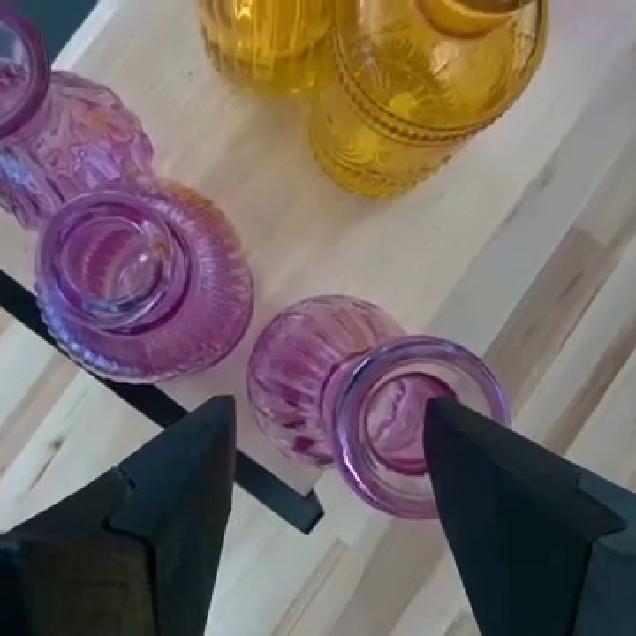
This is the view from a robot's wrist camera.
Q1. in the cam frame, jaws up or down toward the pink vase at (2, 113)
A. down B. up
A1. B.

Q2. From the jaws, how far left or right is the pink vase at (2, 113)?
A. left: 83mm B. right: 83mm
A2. A.

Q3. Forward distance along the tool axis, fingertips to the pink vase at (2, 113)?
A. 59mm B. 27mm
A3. A.

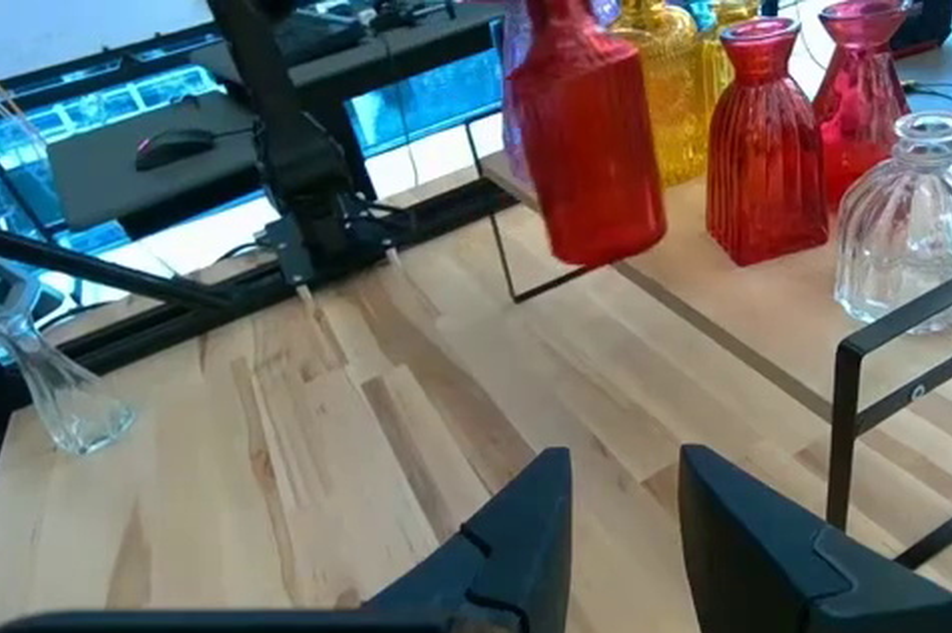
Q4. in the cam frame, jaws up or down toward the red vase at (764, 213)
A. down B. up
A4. B.

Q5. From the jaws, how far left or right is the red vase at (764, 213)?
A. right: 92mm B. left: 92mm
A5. A.

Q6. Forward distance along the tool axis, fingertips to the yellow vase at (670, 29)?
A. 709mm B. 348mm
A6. B.

